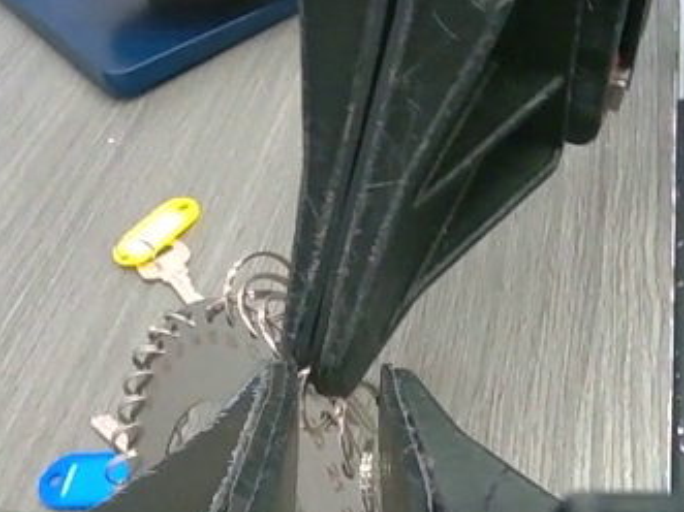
Does the TCP fall short of the blue tag near [79, 480] after 8 centimetres along its heading? True or false?
Answer:
false
Teleop check — nudging the hand 24 centimetres forward, would it still be short of the yellow tag near [176, 215]? True or false?
Answer:
false
What's the left-right separation from the fingertips to the yellow tag near [176, 215]?
Answer:
left: 8.0 centimetres
left or right for the blue tag near [79, 480]
Answer:
left
